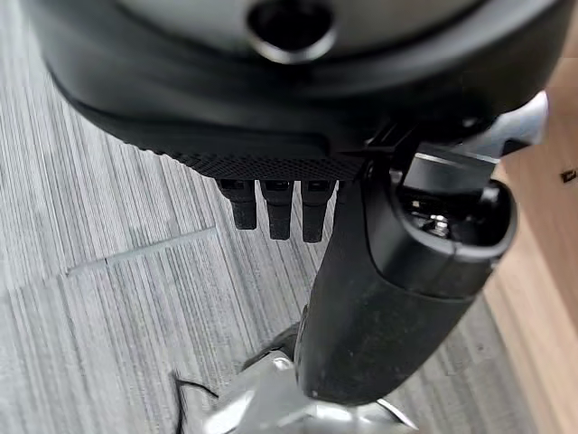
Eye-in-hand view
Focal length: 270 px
**What's the depth to pixel [79, 220]? Tell me briefly.**
0.551 m.

**Measure the straight-line distance from pixel [479, 416] to pixel [146, 225]. Tell me briefly.**
Somewhere around 0.761 m.

**Roughly how far is pixel [79, 220] from pixel [86, 141] in the actual scene? Tell me briefly.**
Somewhere around 0.169 m.

**From the camera, how far is pixel [75, 117]? Tell me briefly.**
0.583 m.

**How far is pixel [387, 154] from me, looking through this camera? Answer in a sentence.**
I'd say 0.062 m.

**Quick sanity check: pixel [496, 320] more than 0.77 m out from the camera? (yes/no)**
no

